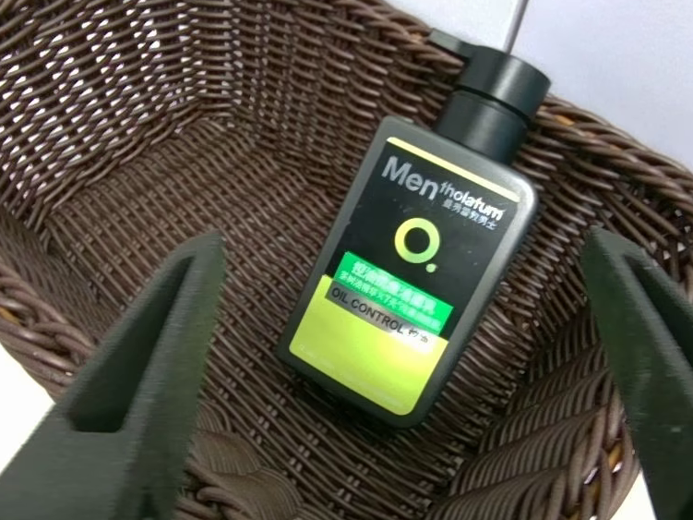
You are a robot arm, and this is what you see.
Query: Which has the larger depth value, point x=179, y=208 or the green label @ x=414, y=293? Reply in plain English.
Result: Point x=179, y=208 is further.
Query: In the actual world, point x=88, y=434 is how far from the green label @ x=414, y=293? In cm, please. Reply in plain English.
Result: Estimated: 15 centimetres.
Query: Point x=265, y=85 and point x=308, y=204: distance? In cm, please. Reply in plain English.
Result: Just about 7 centimetres.
Query: Depth to point x=651, y=196, please. In cm, please. Reply in plain English.
Result: It's roughly 22 centimetres from the lens.
Query: Camera-to-point x=88, y=434 range? In cm, please. Reply in plain English.
Result: 7 centimetres from the camera.
